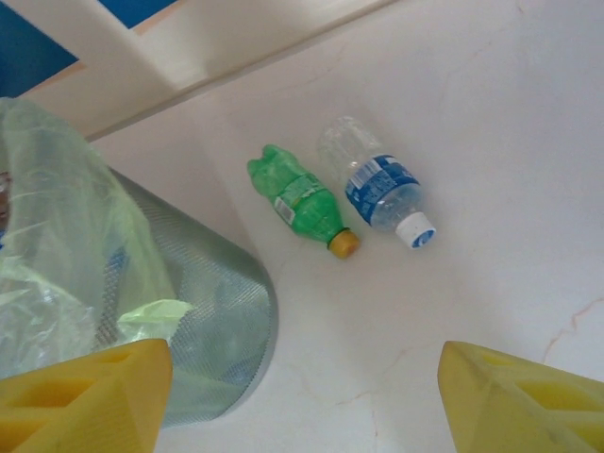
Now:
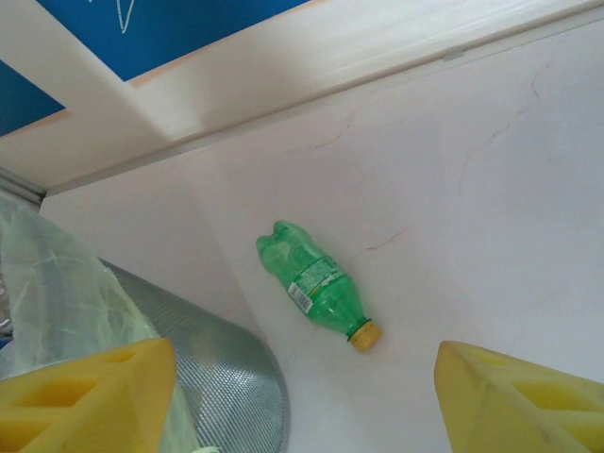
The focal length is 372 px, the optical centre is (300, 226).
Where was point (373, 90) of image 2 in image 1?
[364, 23]
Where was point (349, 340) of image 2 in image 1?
[328, 246]
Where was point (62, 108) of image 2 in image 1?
[76, 59]
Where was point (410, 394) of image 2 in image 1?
[383, 293]
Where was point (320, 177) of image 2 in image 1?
[311, 109]
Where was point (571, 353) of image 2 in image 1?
[530, 247]
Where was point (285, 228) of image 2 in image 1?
[272, 151]
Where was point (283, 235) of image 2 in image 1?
[270, 157]
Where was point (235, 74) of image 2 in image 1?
[231, 15]
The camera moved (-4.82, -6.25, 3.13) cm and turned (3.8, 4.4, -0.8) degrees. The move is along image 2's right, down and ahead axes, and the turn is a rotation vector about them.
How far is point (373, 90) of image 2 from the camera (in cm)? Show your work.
In image 1: (364, 23)
Lens distortion: small
With the camera's turn undone = (364, 23) rotated by (-3.8, -4.4, 0.8) degrees = (336, 56)
Shift in x = 336 − 373 = -37 px
Pixels from centre = 336 − 300 = 36 px
Depth = (focal length × move right − pixels from centre × move ahead) ÷ shift = (372 × (-4.82) − 36 × 3.13) ÷ (-37) = (-1793.04 − 112.68) ÷ (-37) = -1905.72 ÷ (-37) = 51.5 cm
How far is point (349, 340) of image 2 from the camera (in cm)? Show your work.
In image 1: (328, 246)
Lens distortion: small
With the camera's turn undone = (328, 246) rotated by (-3.8, -4.4, 0.8) degrees = (299, 271)
Shift in y = 271 − 340 = -69 px
Pixels from centre = 271 − 226 = 45 px
Depth = (focal length × move down − pixels from centre × move ahead) ÷ shift = (372 × (-6.25) − 45 × 3.13) ÷ (-69) = (-2325 − 140.85) ÷ (-69) = -2465.85 ÷ (-69) = 35.7 cm
